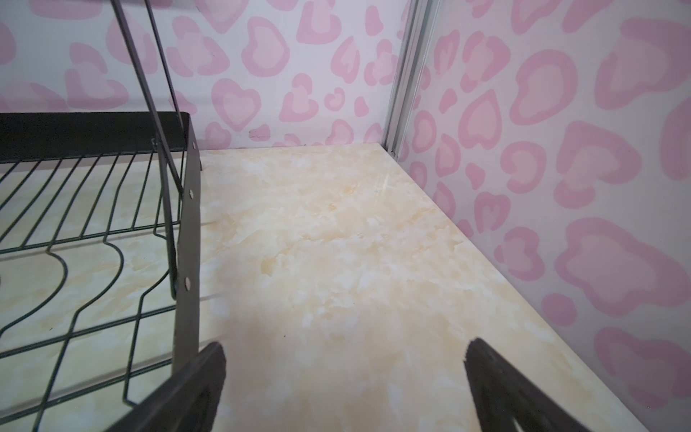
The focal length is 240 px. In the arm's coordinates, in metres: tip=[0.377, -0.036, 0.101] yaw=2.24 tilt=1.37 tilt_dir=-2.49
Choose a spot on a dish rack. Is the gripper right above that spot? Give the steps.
Dish rack: pixel (99, 234)
Where the gripper would land: (327, 427)
Error right in the image ≈ -0.217 m
Error up in the image ≈ 0.125 m
Image right, in the arm's axes = (cos(yaw), sin(yaw)) = (cos(2.24), sin(2.24)) = (-0.620, 0.784)
Image up, in the arm's axes = (-sin(yaw), cos(yaw)) = (-0.784, -0.620)
Move = error right * image right + error up * image up = -0.217 * (-0.620, 0.784) + 0.125 * (-0.784, -0.620) = (0.037, -0.248) m
New position = tip + move = (0.377, -0.036) + (0.037, -0.248) = (0.414, -0.284) m
Distance to move = sqrt(0.037^2 + (-0.248)^2) = 0.251 m
Lined up (within 0.02 m)? 0.251 >= 0.02, so no
